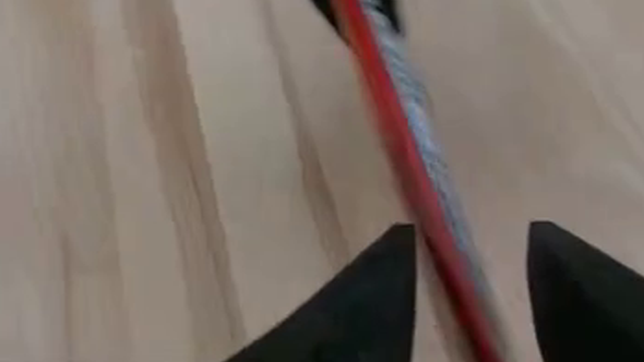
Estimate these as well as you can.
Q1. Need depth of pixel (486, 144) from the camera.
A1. Depth: 237 millimeters.

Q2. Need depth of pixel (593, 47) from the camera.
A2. Depth: 238 millimeters.

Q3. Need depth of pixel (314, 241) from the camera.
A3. Depth: 244 millimeters.

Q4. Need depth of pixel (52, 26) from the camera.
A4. Depth: 337 millimeters.

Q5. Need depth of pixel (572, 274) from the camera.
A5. Depth: 79 millimeters.

